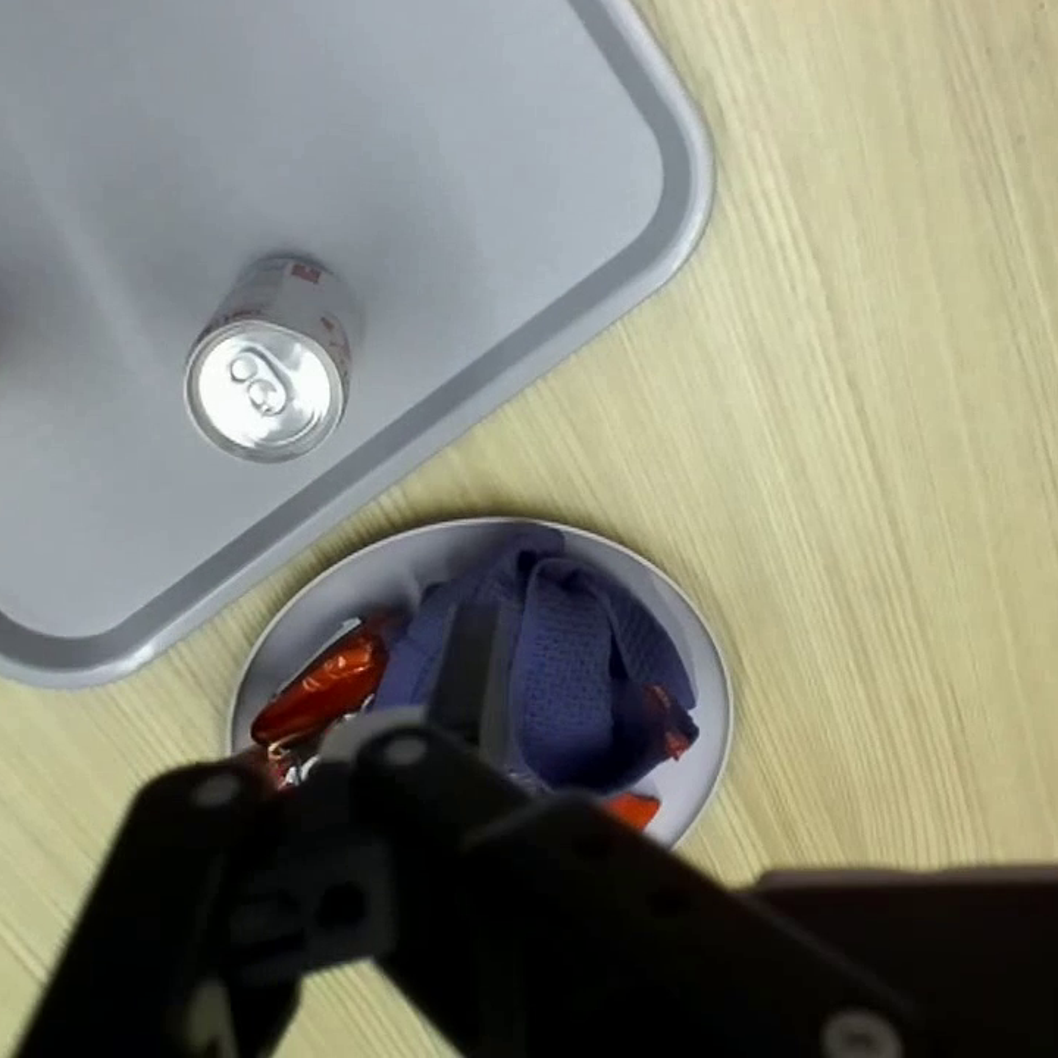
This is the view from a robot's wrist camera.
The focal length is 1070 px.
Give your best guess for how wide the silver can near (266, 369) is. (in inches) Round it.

That'd be about 2 inches.

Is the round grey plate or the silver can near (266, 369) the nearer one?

It's the silver can.

